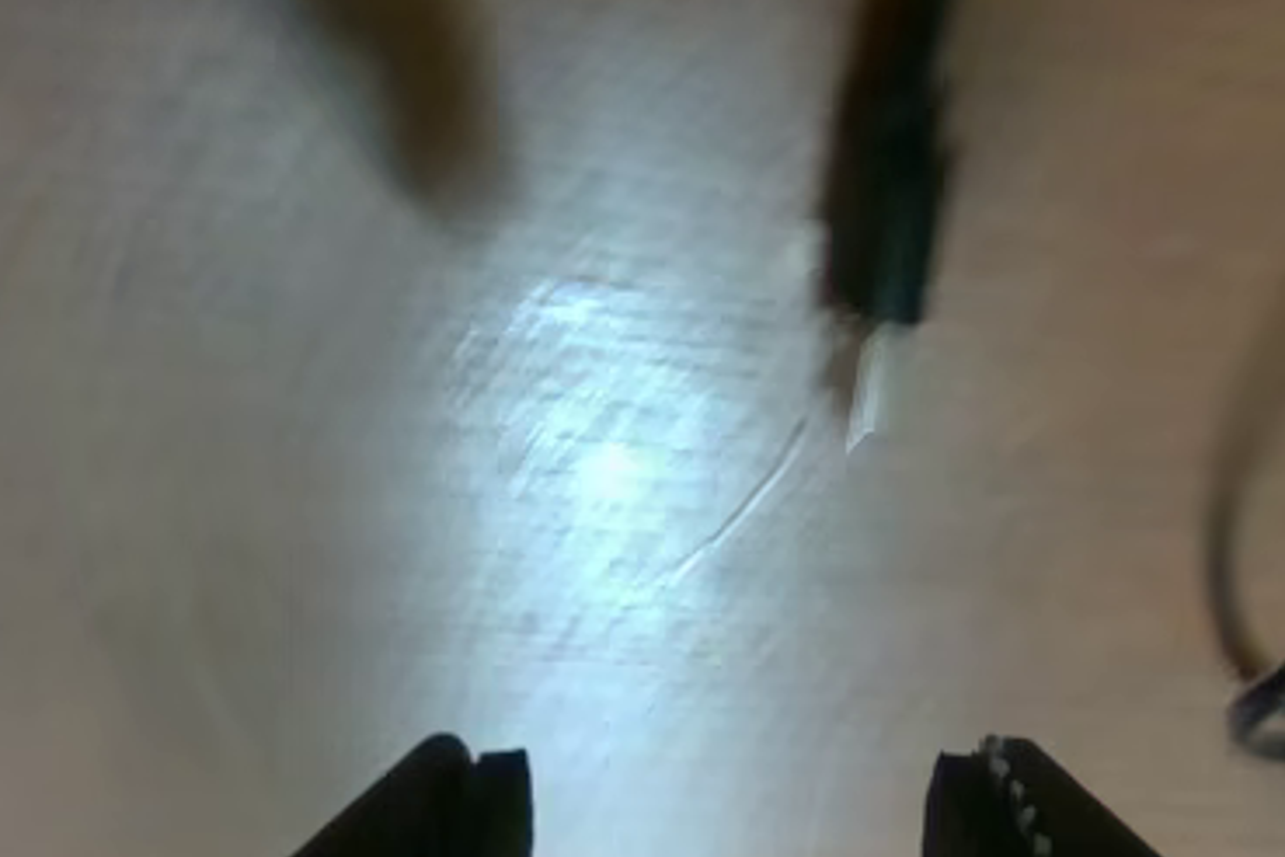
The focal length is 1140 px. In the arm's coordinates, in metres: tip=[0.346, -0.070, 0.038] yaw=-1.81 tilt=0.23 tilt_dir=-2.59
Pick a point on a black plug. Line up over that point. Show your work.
Black plug: pixel (879, 214)
Where the gripper would land: (655, 453)
Offset right in the image ≈ 0.024 m
Offset up in the image ≈ 0.031 m
Image right, in the arm's axes = (cos(yaw), sin(yaw)) = (cos(-1.81), sin(-1.81)) = (-0.237, -0.972)
Image up, in the arm's axes = (-sin(yaw), cos(yaw)) = (0.972, -0.237)
Move = offset right × image right + offset up × image up = 0.024 × (-0.237, -0.972) + 0.031 × (0.972, -0.237) = (0.024, -0.031) m
Target = tip + move = (0.346, -0.070) + (0.024, -0.031) = (0.370, -0.101) m
Distance to move = √(0.024² + (-0.031)²) = 0.039 m
Lined up before the move (within 0.02 m)? 0.039 ≥ 0.02, so no
